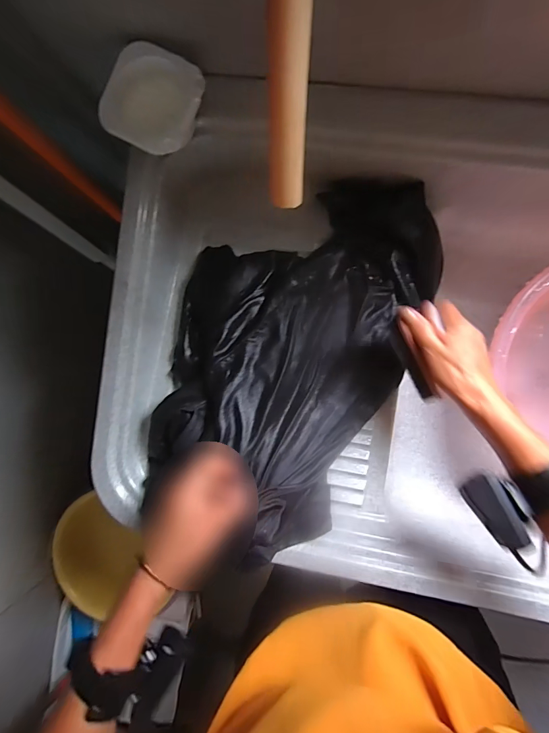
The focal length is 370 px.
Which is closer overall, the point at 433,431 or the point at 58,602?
the point at 433,431

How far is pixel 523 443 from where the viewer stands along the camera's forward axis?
317 millimetres

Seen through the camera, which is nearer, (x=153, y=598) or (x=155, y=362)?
(x=153, y=598)

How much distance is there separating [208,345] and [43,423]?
0.55m

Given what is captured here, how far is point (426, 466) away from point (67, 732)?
0.53 m

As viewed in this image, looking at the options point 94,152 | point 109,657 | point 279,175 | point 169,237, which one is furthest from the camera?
point 94,152

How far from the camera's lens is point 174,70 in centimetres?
39.3

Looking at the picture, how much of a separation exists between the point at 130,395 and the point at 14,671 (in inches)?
28.67

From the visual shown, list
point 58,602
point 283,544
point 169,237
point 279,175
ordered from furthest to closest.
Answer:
point 58,602, point 169,237, point 283,544, point 279,175

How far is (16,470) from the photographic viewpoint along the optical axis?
0.76m

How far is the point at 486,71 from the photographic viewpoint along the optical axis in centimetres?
38.6

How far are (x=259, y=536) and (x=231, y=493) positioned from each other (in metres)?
0.06

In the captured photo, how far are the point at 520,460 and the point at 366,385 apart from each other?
198 millimetres

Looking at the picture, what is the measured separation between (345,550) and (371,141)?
0.49 metres

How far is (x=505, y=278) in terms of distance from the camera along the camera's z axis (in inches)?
21.74

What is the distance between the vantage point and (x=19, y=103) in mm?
483

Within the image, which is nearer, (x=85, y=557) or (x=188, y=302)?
(x=188, y=302)

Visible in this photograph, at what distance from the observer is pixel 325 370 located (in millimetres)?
490

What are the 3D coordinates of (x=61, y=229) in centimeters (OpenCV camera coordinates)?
(-33.6, -21.6, 60.3)

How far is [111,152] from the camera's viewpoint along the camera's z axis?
1.943 ft

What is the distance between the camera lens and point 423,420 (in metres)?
0.60

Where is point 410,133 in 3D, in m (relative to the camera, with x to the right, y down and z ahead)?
(0.161, -0.273, 0.435)

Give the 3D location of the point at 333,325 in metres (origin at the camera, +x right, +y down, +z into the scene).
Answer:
(0.079, -0.055, 0.496)
